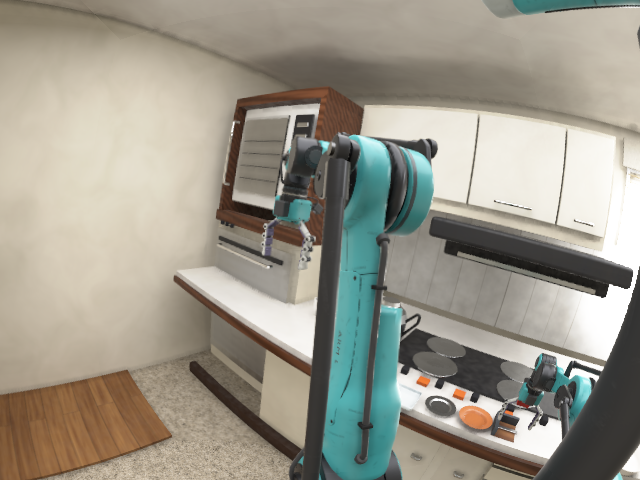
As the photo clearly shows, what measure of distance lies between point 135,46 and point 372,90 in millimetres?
1967

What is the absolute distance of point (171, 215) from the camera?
204.0cm

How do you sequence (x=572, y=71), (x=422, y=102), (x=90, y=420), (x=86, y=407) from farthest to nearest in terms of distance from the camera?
1. (x=422, y=102)
2. (x=86, y=407)
3. (x=90, y=420)
4. (x=572, y=71)

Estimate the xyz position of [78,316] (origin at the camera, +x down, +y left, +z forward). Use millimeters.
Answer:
(537, 1696, 1549)

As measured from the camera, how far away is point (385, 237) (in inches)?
10.31

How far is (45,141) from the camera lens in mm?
1163

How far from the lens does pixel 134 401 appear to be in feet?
5.29

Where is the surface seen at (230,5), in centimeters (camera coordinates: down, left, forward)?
(-130.5, 49.8, 123.5)

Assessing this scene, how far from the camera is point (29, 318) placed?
1.24 meters

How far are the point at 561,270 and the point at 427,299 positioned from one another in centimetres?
133.6

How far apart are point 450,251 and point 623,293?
5.048 feet

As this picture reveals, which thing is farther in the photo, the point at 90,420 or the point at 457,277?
the point at 457,277

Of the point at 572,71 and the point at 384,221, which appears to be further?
the point at 572,71

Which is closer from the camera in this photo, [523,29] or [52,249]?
[523,29]

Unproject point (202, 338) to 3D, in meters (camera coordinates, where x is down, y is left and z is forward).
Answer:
(0.920, 1.097, 2.517)

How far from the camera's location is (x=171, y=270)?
2138 millimetres

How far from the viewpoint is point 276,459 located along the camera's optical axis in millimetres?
1499

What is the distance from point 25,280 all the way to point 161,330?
3.937ft

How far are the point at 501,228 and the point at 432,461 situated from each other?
1.63m

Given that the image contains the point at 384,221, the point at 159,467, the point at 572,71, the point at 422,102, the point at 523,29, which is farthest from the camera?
the point at 422,102

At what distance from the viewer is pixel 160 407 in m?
1.68

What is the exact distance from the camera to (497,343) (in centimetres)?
156.6

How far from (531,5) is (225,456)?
7.088 ft
